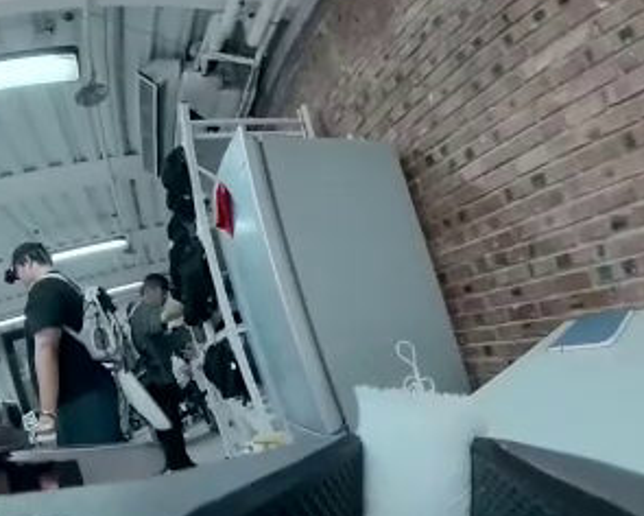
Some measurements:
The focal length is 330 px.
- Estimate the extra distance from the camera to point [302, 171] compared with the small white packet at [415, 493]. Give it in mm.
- About 875 mm.
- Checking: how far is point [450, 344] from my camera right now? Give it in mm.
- About 1031 mm.
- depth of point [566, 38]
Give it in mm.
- About 608 mm.
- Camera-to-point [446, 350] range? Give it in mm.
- About 1017 mm.
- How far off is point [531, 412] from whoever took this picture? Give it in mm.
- About 404 mm.
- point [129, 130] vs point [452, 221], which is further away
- Point [129, 130].
